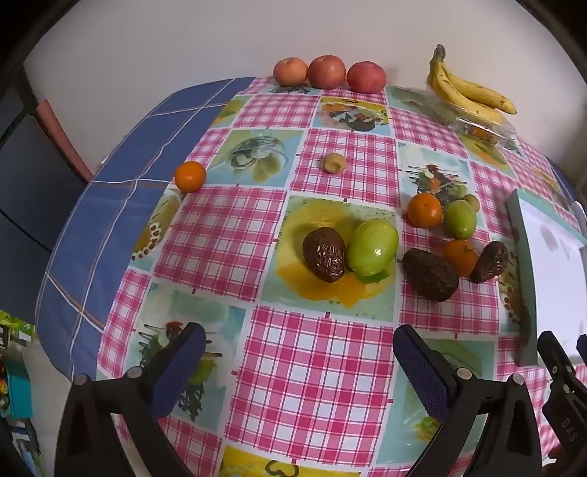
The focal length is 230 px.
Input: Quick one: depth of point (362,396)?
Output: 5.7 inches, roughly.
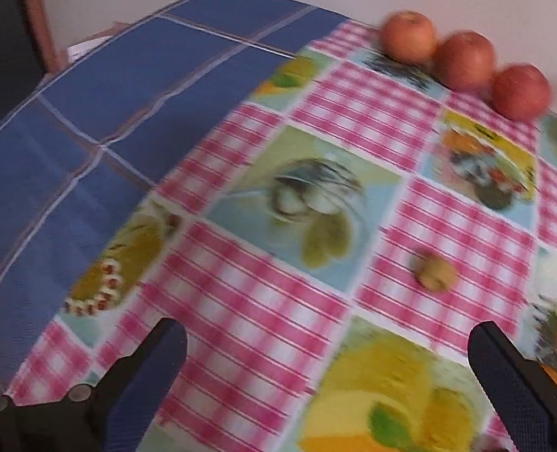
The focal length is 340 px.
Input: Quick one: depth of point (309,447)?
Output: 6.4 inches, roughly.
